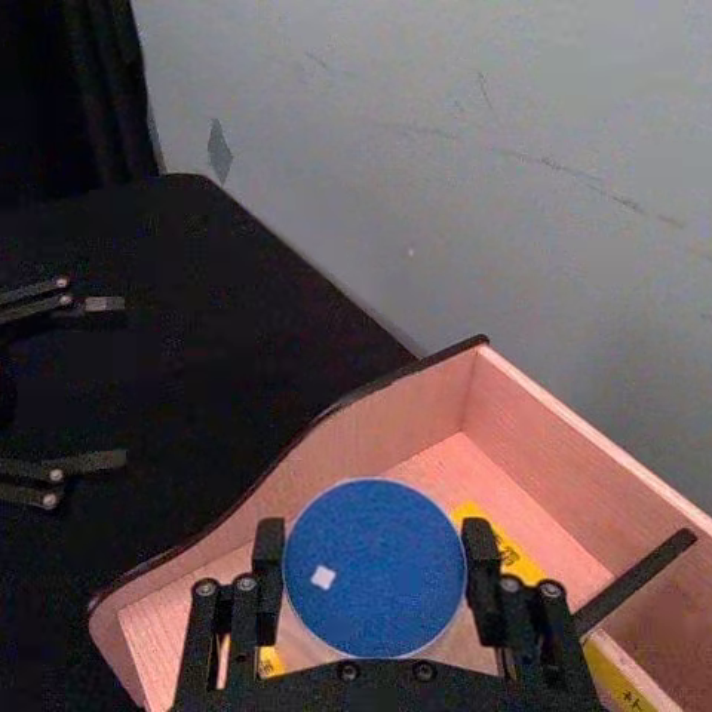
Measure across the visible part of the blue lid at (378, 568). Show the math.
Physical size: about 4.7 cm
Edge pixels: (284, 568), (465, 568)
Size in pixels = 465 - 284 = 181 px
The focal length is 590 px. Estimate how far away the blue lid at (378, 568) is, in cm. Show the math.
Distance from the camera = focal length * physical size / size in pixels = 590 * 4.7 / 181 = 15.3 cm
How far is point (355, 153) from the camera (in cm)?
44.3
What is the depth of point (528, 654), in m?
0.12
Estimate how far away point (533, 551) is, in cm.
24.0
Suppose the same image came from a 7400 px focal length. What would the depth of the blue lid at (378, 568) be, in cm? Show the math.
Distance from the camera = focal length * physical size / size in pixels = 7400 * 4.7 / 181 = 192.2 cm
